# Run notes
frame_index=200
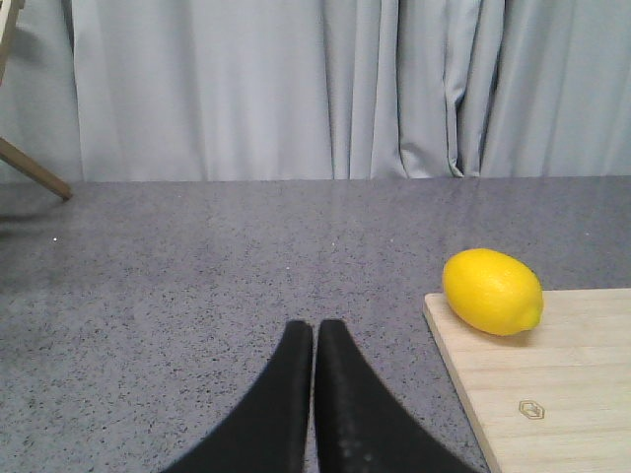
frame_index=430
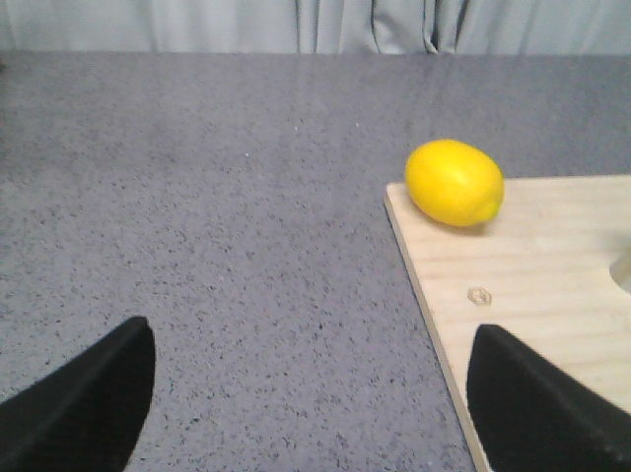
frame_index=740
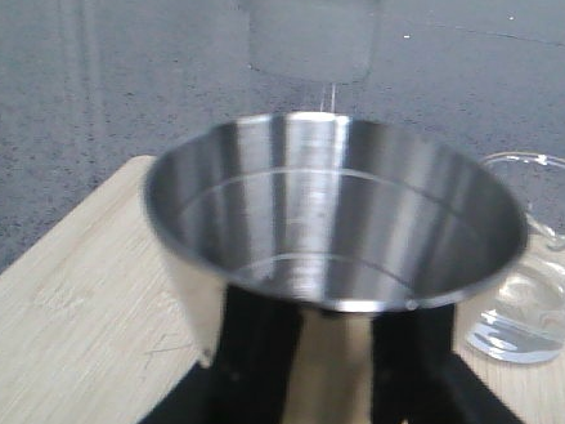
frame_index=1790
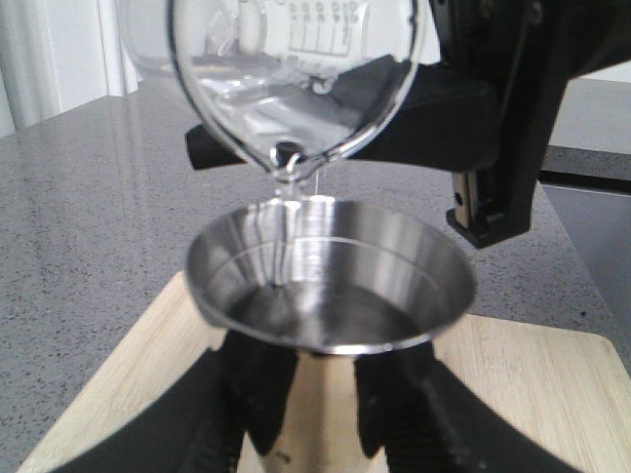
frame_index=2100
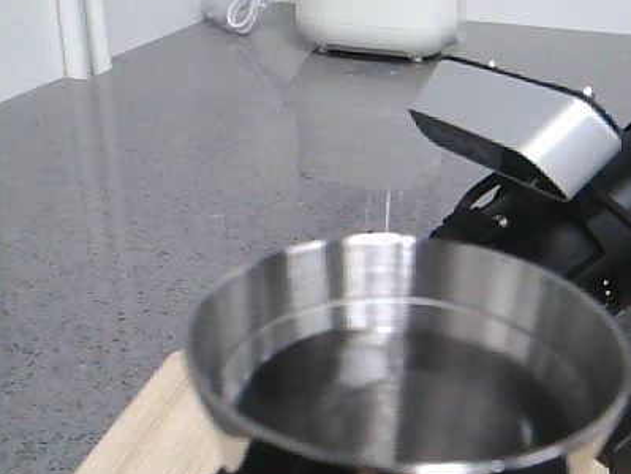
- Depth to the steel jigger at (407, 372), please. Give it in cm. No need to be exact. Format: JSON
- {"result_cm": 11}
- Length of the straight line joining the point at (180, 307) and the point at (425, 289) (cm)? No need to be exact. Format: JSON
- {"result_cm": 32}
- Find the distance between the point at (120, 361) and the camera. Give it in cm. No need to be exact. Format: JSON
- {"result_cm": 37}
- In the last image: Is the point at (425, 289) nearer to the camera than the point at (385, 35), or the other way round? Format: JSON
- {"result": "point at (425, 289)"}
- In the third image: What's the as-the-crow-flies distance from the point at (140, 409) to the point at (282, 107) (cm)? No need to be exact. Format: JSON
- {"result_cm": 29}
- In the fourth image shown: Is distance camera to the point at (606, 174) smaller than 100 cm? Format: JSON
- {"result": true}
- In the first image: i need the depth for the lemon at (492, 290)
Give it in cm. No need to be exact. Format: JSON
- {"result_cm": 39}
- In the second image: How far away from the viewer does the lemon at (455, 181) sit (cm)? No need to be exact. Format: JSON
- {"result_cm": 38}
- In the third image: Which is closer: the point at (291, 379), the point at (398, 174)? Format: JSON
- {"result": "point at (291, 379)"}
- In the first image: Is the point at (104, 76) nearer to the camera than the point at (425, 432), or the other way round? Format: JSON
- {"result": "point at (425, 432)"}
